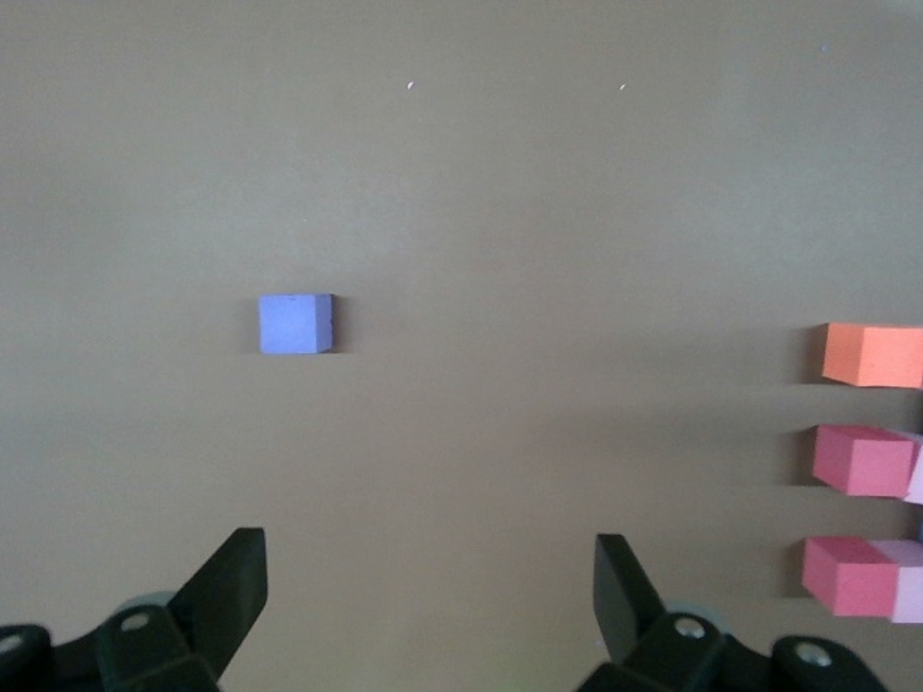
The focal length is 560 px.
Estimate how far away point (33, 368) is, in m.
0.64
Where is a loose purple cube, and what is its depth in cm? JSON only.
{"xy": [297, 323], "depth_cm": 57.0}
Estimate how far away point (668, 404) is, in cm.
62.0
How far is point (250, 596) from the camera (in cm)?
14.4
